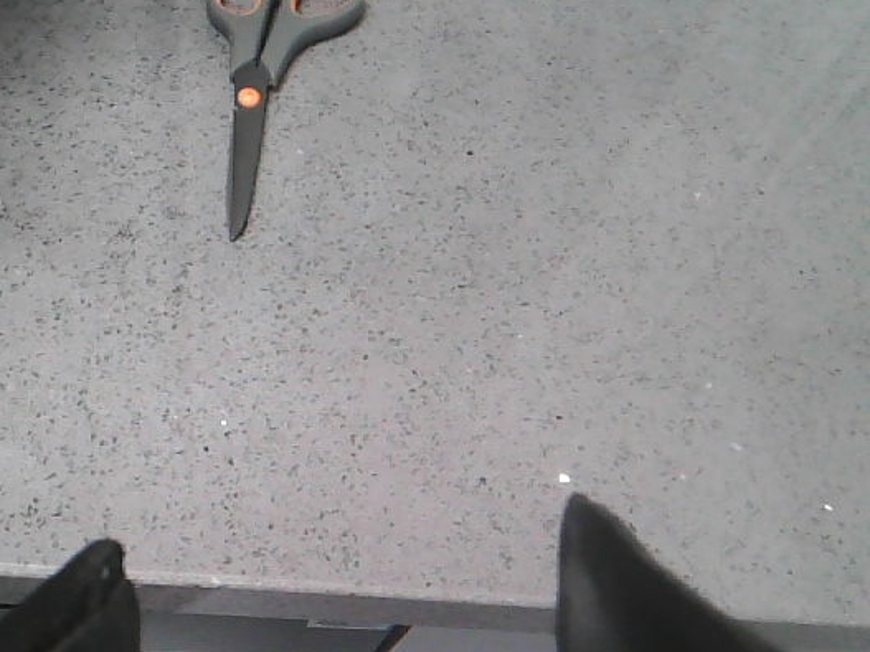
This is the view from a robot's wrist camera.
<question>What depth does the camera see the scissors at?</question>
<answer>41.0 centimetres.</answer>
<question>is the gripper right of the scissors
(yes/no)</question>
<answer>Yes.</answer>
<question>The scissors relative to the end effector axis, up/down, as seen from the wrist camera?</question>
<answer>Up by 8.5 centimetres.</answer>
